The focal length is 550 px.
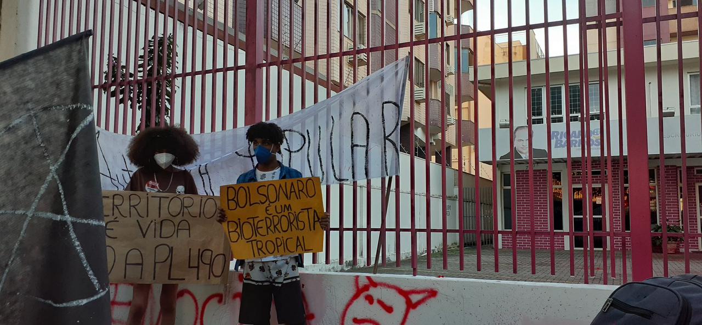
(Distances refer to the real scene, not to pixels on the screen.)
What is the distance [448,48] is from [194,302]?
1939 cm

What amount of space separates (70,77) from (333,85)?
31.2 ft

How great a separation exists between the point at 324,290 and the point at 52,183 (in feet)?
9.79

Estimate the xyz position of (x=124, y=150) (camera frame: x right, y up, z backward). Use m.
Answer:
(-2.05, 0.11, -4.99)

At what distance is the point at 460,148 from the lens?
13.4ft

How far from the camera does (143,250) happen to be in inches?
163

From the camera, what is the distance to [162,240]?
418 centimetres

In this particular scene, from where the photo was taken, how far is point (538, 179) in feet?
61.4

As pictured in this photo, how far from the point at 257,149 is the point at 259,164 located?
131mm

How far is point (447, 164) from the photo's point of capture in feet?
83.1

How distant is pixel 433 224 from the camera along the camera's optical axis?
60.6 feet

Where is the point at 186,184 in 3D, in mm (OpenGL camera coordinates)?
(-1295, -170, -4324)

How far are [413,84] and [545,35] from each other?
3.42 ft

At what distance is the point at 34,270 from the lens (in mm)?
1495

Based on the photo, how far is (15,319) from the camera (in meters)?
1.47

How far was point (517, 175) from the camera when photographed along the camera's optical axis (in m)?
19.4

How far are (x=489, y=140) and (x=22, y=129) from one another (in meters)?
18.2

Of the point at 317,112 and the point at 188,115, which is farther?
the point at 188,115

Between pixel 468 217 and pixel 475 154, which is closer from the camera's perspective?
pixel 475 154

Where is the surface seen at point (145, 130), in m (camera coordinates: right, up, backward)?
(-1.63, 0.26, -4.38)

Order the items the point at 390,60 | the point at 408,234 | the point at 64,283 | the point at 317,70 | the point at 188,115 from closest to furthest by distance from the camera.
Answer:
1. the point at 64,283
2. the point at 317,70
3. the point at 188,115
4. the point at 390,60
5. the point at 408,234

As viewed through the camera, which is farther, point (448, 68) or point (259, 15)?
point (448, 68)

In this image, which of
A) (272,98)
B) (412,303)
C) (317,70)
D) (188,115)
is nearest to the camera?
(412,303)
